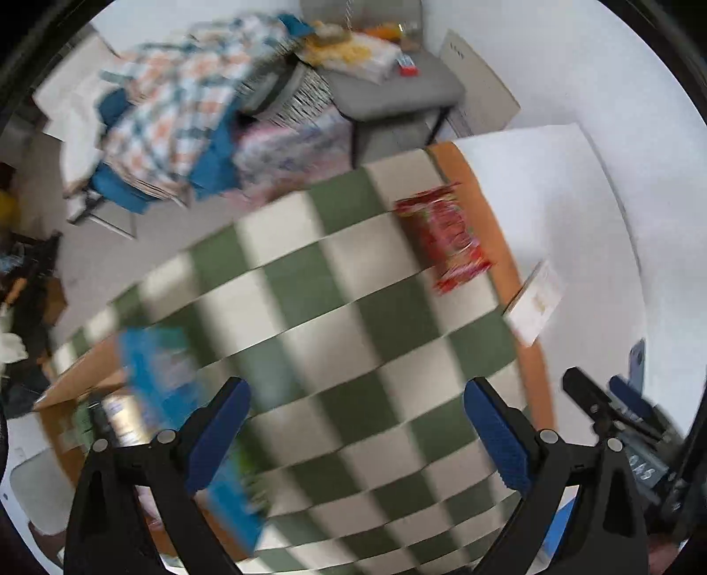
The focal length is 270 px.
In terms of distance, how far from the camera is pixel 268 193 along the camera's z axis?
89.1 centimetres

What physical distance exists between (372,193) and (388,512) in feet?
1.281

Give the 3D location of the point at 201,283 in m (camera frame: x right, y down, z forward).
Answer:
(-0.172, -0.020, 0.266)

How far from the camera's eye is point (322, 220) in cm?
27.3

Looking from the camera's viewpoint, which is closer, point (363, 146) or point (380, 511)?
point (380, 511)

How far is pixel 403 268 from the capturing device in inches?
10.88

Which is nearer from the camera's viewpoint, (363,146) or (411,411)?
(411,411)

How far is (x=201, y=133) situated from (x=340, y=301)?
606 millimetres

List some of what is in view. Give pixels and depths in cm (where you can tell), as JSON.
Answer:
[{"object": "red snack packet", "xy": [446, 239], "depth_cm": 24.9}, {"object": "cardboard box", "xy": [84, 385]}, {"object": "white paper card", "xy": [537, 305], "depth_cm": 27.7}, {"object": "green-and-white checked cloth", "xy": [336, 310], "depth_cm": 27.3}, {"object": "grey stool", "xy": [398, 89], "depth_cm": 57.5}, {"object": "blue packet", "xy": [164, 367], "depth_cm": 19.6}]

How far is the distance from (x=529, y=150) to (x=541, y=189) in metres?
0.063

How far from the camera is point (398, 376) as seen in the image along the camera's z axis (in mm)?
275

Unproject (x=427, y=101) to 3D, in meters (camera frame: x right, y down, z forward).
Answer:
(0.201, -0.564, 0.593)

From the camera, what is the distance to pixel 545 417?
0.286m

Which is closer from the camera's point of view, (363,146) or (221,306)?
(221,306)

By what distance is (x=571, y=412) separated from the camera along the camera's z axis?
290mm

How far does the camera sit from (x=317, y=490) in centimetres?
26.9

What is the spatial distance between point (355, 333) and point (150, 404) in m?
0.205

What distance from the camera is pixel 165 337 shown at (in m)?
0.217
